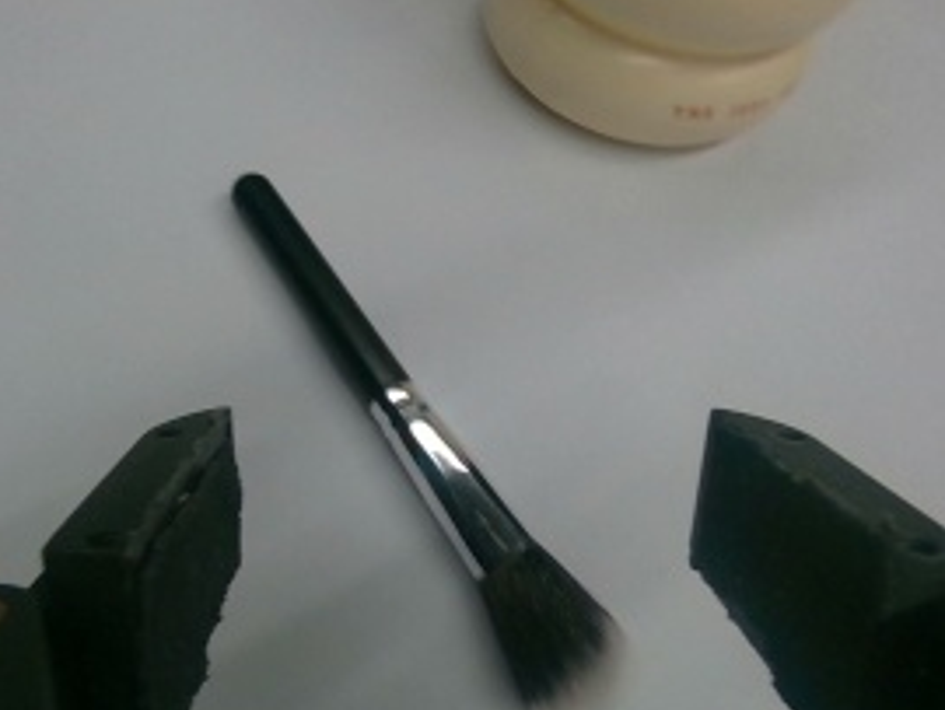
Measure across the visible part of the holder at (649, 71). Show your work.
Physical span ~ 8.4 cm
Opposite edges: (505, 71), (803, 71)
Span in pixels = 803 - 505 = 298 px
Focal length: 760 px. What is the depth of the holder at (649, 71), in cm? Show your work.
Depth = focal length * physical span / span in pixels = 760 * 8.4 / 298 = 21.4 cm
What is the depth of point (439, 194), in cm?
21.5
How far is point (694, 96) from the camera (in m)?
0.208
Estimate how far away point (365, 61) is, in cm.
23.4
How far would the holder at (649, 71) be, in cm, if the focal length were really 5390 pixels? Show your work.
Depth = focal length * physical span / span in pixels = 5390 * 8.4 / 298 = 151.9 cm
